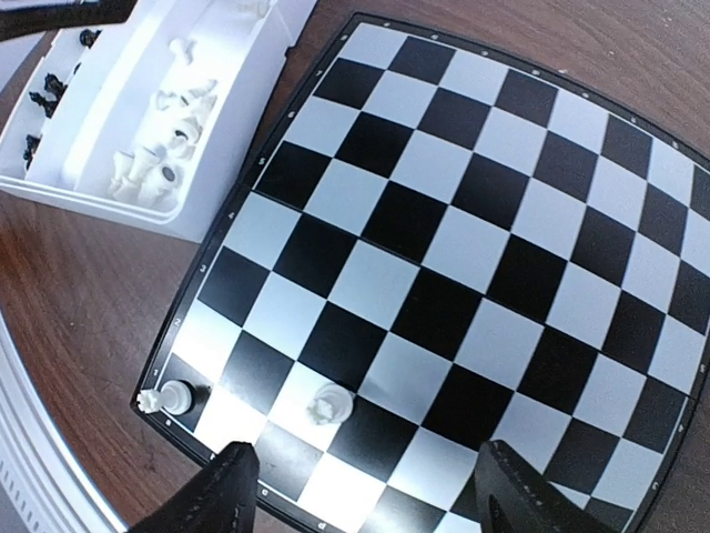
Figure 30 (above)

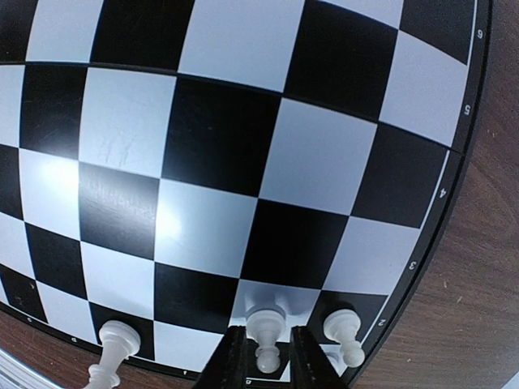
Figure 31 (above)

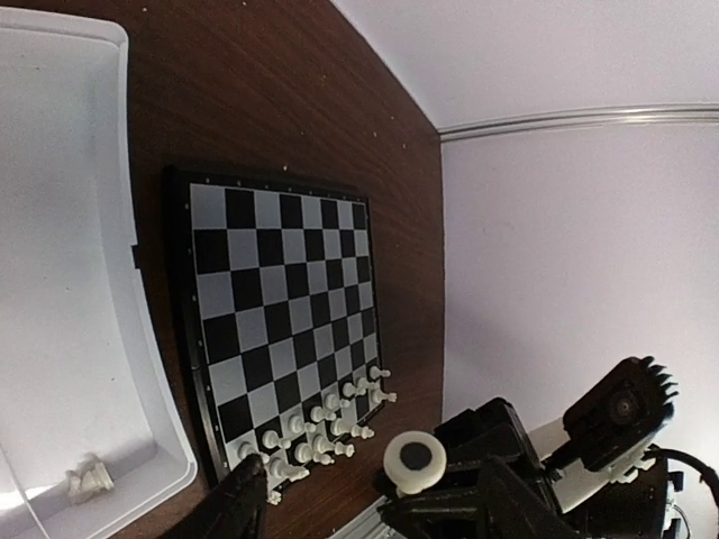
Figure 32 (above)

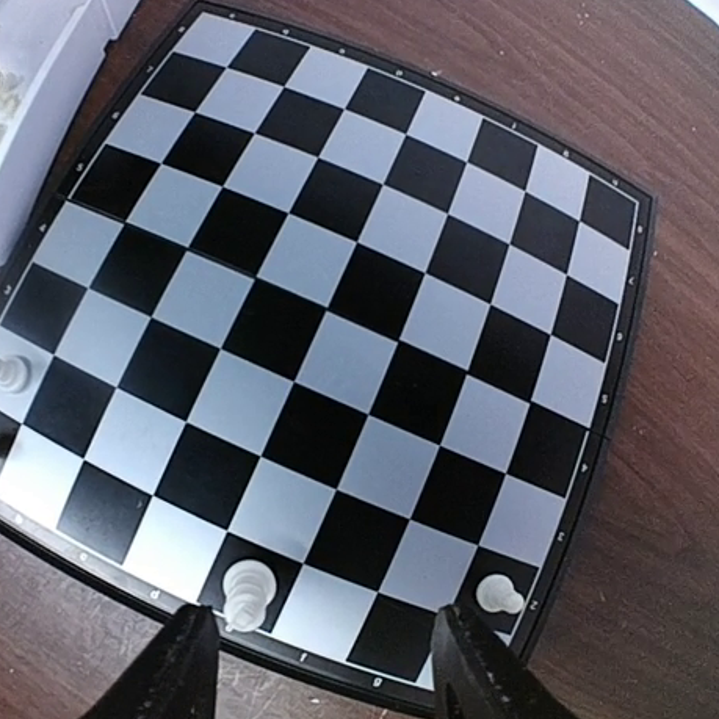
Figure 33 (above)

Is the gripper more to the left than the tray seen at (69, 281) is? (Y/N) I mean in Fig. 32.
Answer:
N.
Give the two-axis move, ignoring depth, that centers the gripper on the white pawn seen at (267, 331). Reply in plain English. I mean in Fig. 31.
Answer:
0.000 m to the left and 0.003 m up in the tool frame.
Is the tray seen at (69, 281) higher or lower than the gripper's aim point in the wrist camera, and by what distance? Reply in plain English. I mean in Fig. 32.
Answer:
0.016 m up in the tool frame.
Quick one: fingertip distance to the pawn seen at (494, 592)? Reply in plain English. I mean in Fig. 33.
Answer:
Looks like 0.126 m.
